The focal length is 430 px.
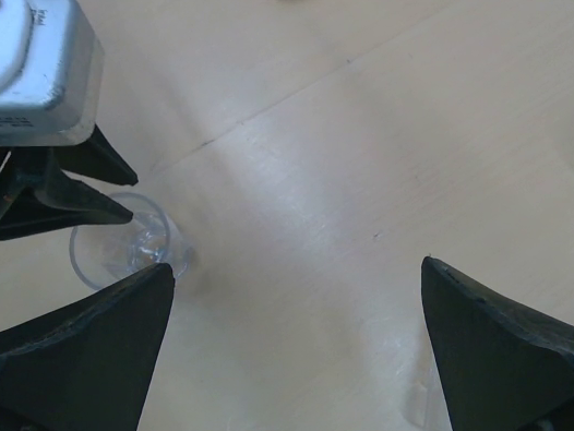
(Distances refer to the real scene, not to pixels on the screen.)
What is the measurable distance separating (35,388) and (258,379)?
0.252 metres

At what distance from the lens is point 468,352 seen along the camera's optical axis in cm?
10.2

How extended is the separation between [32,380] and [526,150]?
35.7cm

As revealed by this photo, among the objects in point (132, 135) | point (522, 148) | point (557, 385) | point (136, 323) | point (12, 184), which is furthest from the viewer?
point (132, 135)

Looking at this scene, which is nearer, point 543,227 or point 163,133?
point 543,227

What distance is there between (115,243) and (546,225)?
1.099 feet

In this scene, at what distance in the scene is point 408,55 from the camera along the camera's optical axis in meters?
0.361

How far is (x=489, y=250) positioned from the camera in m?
0.317

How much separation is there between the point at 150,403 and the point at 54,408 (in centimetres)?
26.0

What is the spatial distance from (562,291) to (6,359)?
0.343 meters

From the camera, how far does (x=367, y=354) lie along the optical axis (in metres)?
0.309

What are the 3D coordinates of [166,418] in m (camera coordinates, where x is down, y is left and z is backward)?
(0.146, 0.086, -0.313)

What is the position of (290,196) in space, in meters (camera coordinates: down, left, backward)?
(-0.015, -0.003, -0.342)

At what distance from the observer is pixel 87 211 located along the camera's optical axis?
241 millimetres

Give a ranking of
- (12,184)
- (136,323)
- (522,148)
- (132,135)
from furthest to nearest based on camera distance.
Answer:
(132,135)
(522,148)
(12,184)
(136,323)

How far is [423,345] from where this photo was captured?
1.005ft

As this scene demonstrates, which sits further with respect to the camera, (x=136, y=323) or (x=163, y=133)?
(x=163, y=133)

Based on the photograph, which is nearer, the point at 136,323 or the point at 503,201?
the point at 136,323

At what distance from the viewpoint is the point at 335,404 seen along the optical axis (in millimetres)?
303

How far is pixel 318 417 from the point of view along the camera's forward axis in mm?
303

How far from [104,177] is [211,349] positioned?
0.143m

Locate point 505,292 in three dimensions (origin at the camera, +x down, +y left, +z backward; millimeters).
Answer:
(57, -162, -309)

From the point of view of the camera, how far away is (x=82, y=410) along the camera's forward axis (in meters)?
0.092
